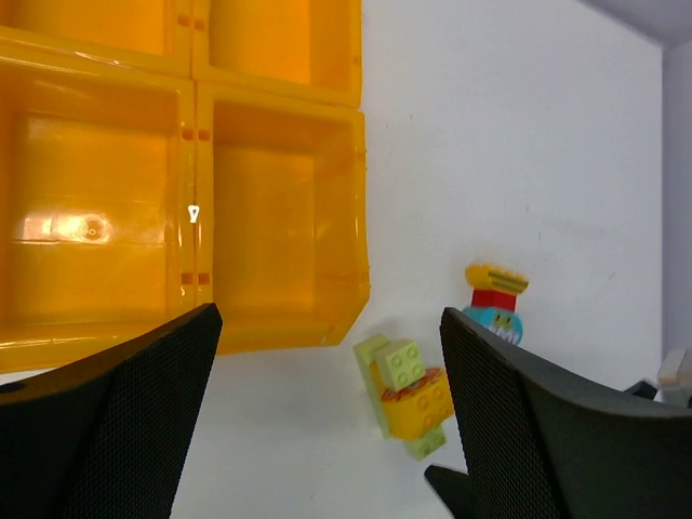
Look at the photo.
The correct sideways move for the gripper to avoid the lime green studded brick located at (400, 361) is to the left.
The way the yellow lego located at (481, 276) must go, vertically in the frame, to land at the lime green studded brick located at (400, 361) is down.
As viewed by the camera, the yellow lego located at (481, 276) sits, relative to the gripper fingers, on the right.
